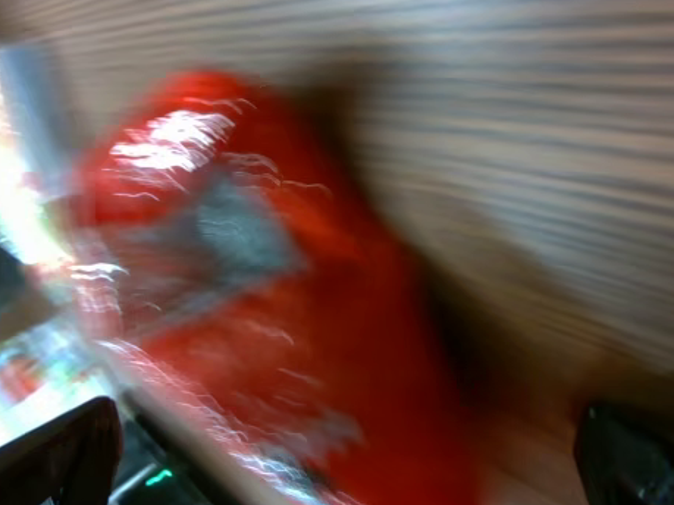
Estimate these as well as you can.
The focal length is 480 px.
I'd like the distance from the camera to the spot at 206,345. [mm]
100 millimeters
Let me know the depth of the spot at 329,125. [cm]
10.2 centimeters
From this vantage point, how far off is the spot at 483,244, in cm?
8.9 centimeters
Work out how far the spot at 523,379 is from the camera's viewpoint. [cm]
10.0 centimeters
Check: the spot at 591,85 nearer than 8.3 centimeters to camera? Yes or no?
yes
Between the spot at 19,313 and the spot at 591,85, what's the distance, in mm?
937 millimeters
